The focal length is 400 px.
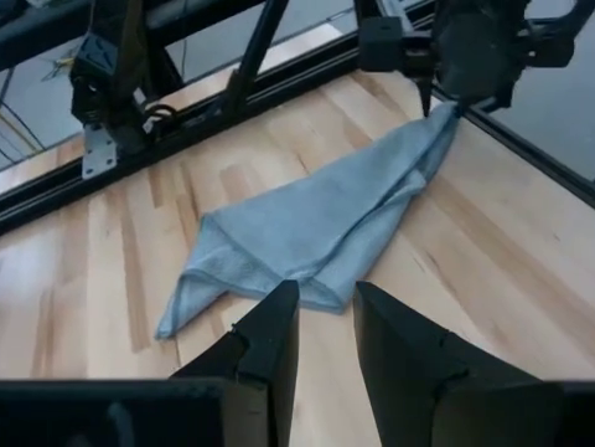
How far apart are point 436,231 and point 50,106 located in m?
2.99

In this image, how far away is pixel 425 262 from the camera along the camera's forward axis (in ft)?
1.10

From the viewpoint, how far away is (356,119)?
0.49 m

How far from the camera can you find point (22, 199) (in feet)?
1.82

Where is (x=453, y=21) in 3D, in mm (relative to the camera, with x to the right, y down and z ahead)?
(123, -160, 320)

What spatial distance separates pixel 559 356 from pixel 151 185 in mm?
458

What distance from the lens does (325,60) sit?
59.2 centimetres

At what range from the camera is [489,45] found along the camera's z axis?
1.011ft

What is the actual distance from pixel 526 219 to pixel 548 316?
90 millimetres

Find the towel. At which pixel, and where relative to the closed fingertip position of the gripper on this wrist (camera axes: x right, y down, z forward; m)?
[311, 230], offset (0.005, -0.014, 0.263)

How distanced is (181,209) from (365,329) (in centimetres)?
40.7

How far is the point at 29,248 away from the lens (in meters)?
0.49

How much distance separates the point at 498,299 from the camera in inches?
11.78

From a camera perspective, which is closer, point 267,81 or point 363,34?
point 363,34

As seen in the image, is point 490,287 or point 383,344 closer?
point 383,344

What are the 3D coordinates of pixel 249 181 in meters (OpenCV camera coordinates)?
(-0.056, -0.048, 0.466)

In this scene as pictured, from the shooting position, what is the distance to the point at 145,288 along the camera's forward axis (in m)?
0.40

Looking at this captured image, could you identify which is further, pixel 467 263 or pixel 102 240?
pixel 102 240
